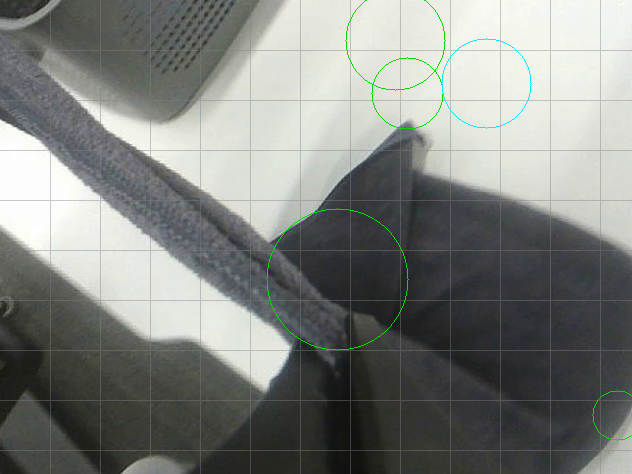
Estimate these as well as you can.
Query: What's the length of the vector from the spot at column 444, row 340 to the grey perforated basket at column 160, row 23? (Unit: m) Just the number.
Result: 0.393
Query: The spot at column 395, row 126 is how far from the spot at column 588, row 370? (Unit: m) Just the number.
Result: 0.257
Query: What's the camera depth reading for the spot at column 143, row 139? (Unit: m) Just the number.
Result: 0.658
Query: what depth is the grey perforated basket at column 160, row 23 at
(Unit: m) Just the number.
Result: 0.574
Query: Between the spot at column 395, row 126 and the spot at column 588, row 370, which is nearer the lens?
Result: spot at column 588, row 370
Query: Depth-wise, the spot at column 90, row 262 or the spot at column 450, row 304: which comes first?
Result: spot at column 450, row 304
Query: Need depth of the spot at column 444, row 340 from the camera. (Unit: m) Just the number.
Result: 0.466
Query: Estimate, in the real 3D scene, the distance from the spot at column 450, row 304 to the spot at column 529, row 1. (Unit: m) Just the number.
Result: 0.282
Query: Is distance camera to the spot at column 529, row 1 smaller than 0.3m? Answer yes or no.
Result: No.
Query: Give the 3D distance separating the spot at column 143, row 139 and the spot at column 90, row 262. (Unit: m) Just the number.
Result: 0.141
